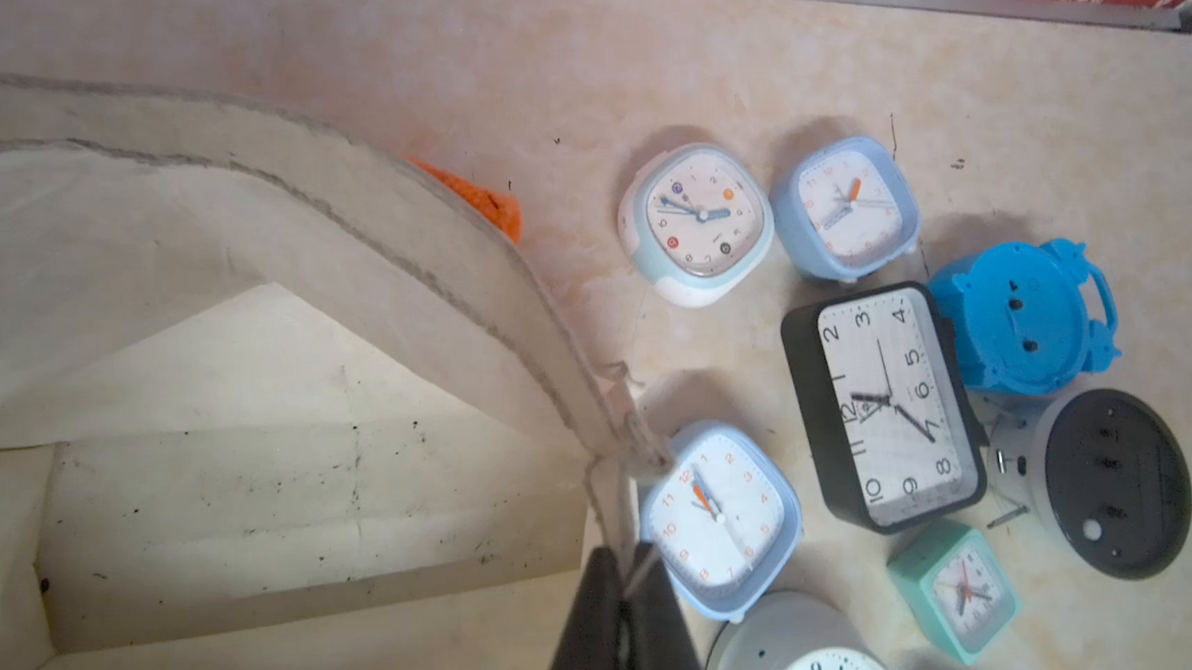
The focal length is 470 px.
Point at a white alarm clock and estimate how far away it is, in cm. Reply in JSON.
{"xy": [694, 212], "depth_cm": 32.0}
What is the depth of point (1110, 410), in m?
0.33
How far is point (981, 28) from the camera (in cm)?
43.3
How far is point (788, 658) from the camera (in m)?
0.27
